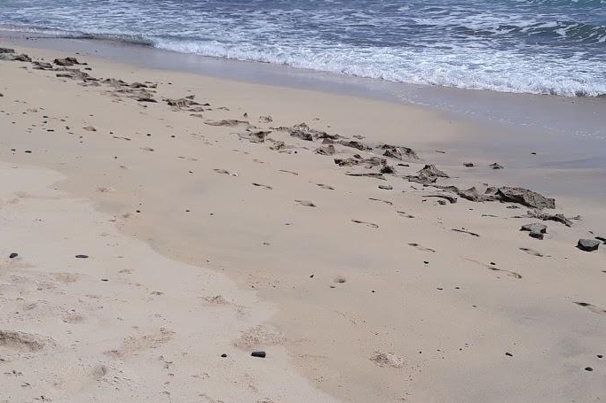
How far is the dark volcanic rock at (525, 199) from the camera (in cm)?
630.9
